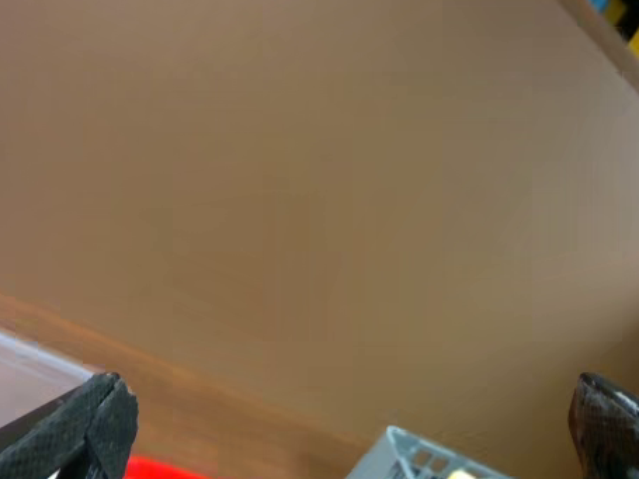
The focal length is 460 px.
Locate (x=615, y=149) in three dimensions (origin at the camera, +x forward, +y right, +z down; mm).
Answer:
(732, 503, -153)

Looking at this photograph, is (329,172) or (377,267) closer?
(329,172)

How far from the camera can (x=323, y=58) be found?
0.593m

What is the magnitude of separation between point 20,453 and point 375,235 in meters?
0.625

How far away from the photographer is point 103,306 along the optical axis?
2.048ft

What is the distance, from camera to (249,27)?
56.5cm

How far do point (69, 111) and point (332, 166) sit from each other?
32.5cm

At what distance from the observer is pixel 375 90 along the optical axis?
61.9 centimetres

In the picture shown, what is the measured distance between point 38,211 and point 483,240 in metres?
0.625

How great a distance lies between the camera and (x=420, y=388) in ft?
2.543

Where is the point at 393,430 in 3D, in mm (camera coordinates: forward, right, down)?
(632, 105, 267)

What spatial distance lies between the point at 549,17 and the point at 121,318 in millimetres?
746

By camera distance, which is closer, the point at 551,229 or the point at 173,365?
the point at 173,365

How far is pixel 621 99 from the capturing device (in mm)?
708

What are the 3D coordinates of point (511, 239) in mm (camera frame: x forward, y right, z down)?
(733, 319, 0)

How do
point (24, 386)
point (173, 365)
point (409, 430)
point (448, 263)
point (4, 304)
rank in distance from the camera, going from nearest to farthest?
point (24, 386) → point (4, 304) → point (173, 365) → point (448, 263) → point (409, 430)

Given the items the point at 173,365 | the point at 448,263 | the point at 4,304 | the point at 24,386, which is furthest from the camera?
the point at 448,263

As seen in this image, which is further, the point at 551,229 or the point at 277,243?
the point at 551,229

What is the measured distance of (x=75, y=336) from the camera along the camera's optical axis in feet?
1.964

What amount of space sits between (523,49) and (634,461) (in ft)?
2.311

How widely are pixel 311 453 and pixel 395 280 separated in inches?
11.09

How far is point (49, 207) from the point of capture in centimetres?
57.8

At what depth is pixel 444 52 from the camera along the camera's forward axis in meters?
0.625
